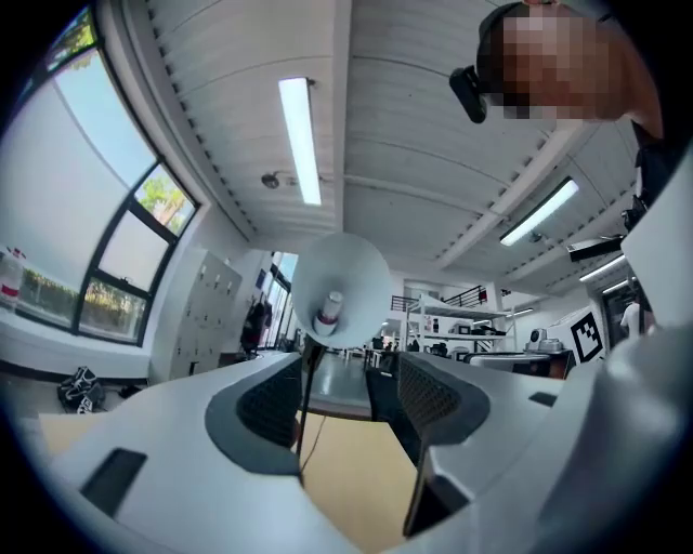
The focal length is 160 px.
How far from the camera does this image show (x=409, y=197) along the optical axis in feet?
5.867

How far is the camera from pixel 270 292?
14.596 feet

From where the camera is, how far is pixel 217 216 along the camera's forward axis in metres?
2.041

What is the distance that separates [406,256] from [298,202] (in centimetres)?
212.8

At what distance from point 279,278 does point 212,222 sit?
2.920 m

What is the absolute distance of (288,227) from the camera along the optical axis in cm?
275.9

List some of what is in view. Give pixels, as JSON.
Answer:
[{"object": "stem", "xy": [310, 376]}]

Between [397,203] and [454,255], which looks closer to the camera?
[397,203]

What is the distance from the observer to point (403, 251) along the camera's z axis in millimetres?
2902

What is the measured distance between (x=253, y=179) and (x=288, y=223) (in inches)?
37.45

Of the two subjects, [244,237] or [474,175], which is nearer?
[474,175]

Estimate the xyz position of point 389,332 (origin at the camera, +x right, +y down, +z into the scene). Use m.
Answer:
(1.728, 2.412, 6.530)

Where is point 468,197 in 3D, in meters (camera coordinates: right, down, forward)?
(1.404, -0.913, 1.551)

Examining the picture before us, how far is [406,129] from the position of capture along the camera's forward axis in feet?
3.545

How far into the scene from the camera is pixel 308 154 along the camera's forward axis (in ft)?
3.752

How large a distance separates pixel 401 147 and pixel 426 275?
2.280m

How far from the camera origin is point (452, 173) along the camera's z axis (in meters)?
1.358
